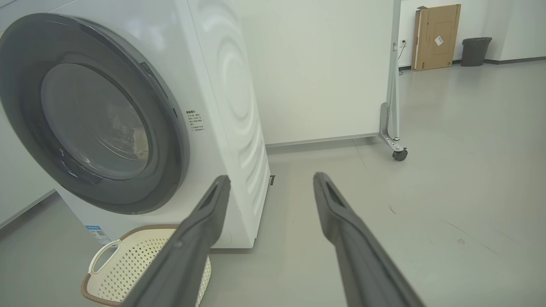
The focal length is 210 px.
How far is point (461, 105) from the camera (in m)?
1.46
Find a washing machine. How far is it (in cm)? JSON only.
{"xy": [128, 97], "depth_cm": 44.3}
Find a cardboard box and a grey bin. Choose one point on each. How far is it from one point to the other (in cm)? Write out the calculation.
Cardboard box: pixel (437, 19), depth ≈ 248.2 cm
Grey bin: pixel (474, 45), depth ≈ 255.7 cm
Difference in the image plane ≈ 63.0 cm
Depth difference = 255.7 - 248.2 = 7.5 cm
Distance = √(difference in the image plane² + depth difference²) = √(63.0² + 7.5²) = 63.4 cm
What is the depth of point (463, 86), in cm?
185.2
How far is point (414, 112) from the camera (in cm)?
148.1
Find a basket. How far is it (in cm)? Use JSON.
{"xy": [108, 282], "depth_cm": 56.0}
